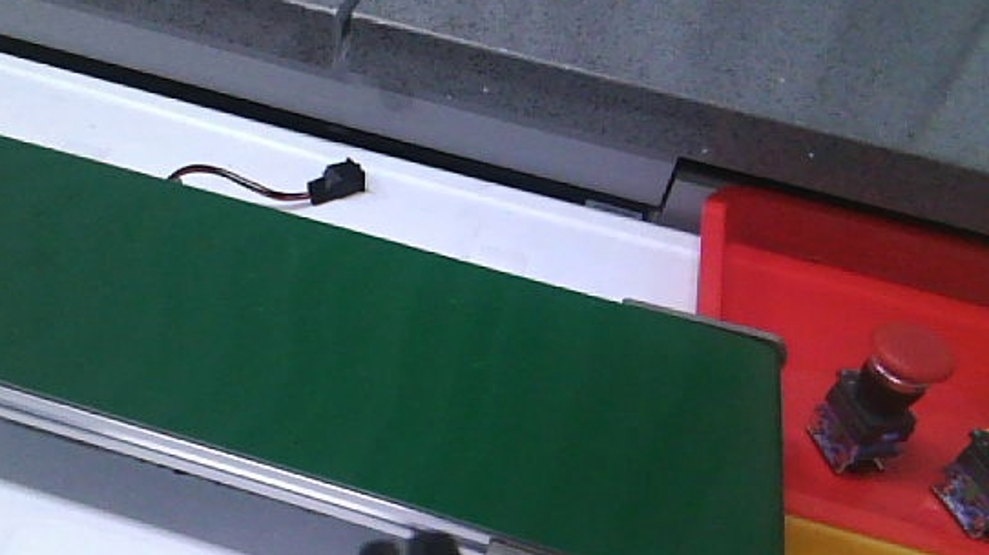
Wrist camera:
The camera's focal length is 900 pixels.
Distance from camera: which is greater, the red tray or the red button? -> the red tray
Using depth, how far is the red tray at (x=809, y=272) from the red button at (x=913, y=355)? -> 16.8 cm
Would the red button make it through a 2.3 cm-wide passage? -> nope
